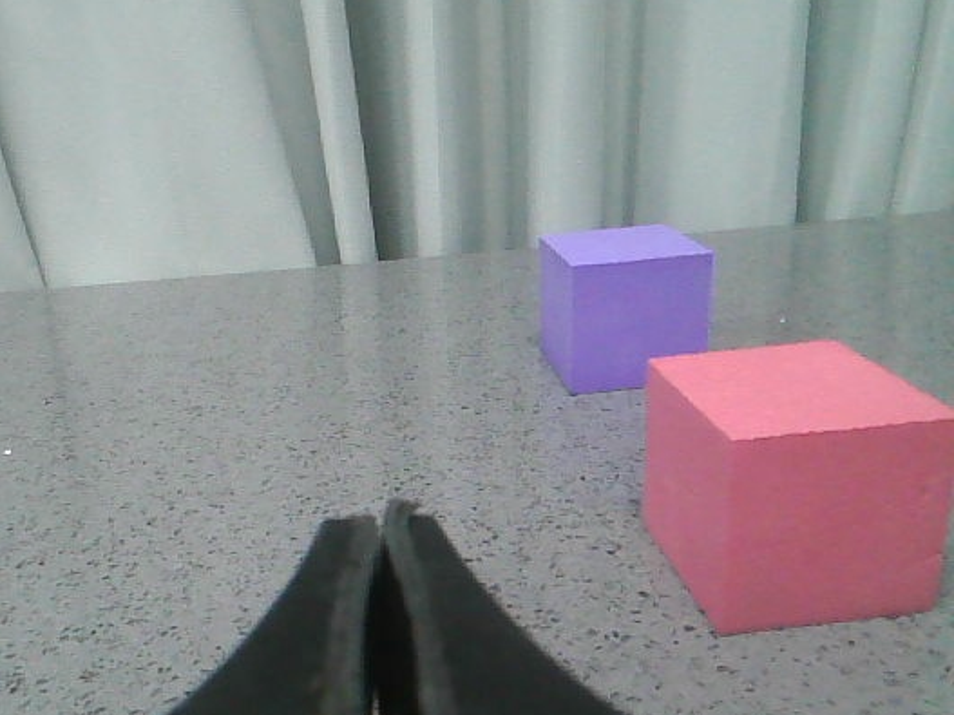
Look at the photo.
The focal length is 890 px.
Which is nearer to the camera, would you say: the purple cube seen at (x=627, y=305) or the pink-red cube seen at (x=795, y=484)? pink-red cube
how wide is the purple cube seen at (x=627, y=305), more than 10 cm? No
